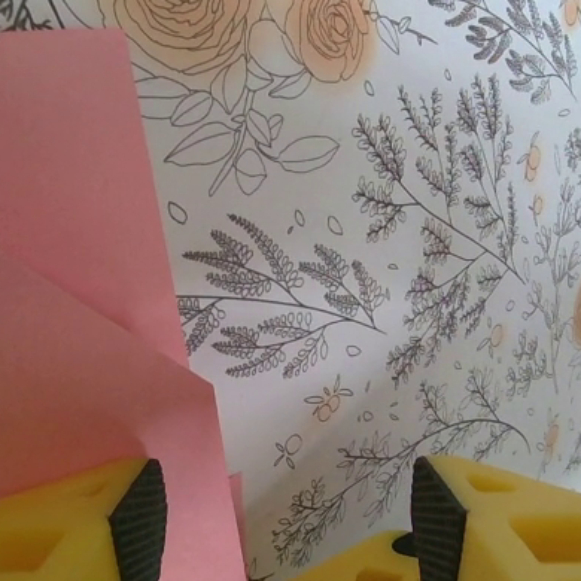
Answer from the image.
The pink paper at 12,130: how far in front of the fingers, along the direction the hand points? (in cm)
2.7 cm.

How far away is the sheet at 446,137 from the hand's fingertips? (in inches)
4.9 in.

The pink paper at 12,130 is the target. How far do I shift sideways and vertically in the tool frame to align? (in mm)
46 mm left / 51 mm up.

